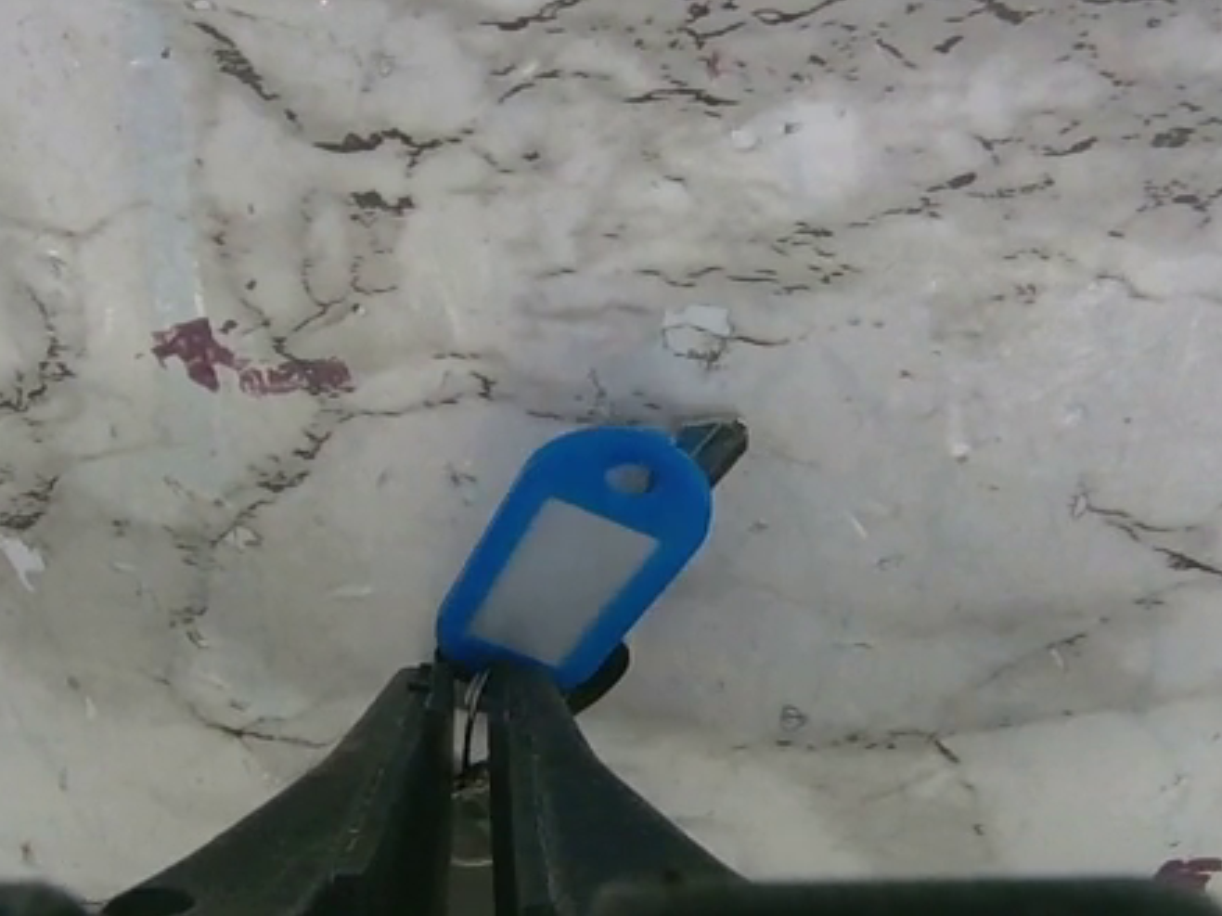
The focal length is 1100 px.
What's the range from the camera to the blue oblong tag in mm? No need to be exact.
125 millimeters

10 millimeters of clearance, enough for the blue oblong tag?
no

